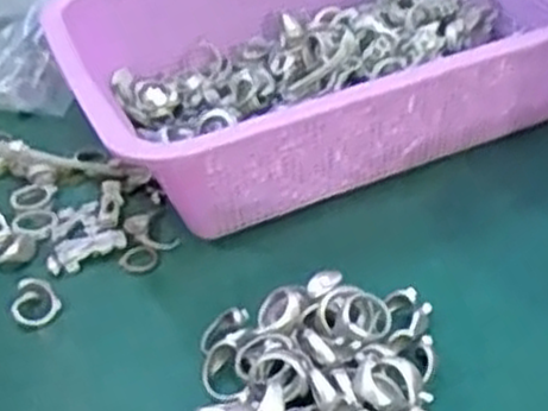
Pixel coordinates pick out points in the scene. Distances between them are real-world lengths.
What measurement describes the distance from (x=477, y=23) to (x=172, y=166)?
236 millimetres

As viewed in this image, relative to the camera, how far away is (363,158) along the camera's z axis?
502mm

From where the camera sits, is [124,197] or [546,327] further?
[124,197]

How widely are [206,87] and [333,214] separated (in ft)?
0.46

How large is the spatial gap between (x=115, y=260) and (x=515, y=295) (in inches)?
8.25

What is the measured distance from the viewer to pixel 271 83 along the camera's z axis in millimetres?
572

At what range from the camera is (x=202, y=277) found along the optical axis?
0.47 m

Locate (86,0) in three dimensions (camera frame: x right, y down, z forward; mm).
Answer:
(-116, -128, 597)

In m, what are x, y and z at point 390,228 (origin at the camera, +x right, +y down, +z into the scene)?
(0.063, 0.013, 0.499)

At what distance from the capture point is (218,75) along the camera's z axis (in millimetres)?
612

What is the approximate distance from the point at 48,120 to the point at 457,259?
0.30 metres

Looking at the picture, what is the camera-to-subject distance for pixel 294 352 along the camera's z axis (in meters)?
0.41

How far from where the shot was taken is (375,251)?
485 millimetres

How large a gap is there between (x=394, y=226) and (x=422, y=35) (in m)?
0.13

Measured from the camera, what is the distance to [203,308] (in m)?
0.45

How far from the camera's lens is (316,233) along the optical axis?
501 mm

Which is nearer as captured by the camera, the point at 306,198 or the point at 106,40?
the point at 306,198

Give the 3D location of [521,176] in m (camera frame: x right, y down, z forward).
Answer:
(0.144, -0.017, 0.524)

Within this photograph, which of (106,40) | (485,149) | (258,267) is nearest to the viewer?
(258,267)

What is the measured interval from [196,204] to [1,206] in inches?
5.60

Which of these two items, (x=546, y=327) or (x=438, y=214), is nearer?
(x=546, y=327)

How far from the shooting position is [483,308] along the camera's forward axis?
441mm

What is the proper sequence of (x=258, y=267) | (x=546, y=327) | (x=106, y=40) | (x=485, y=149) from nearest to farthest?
(x=546, y=327)
(x=258, y=267)
(x=485, y=149)
(x=106, y=40)
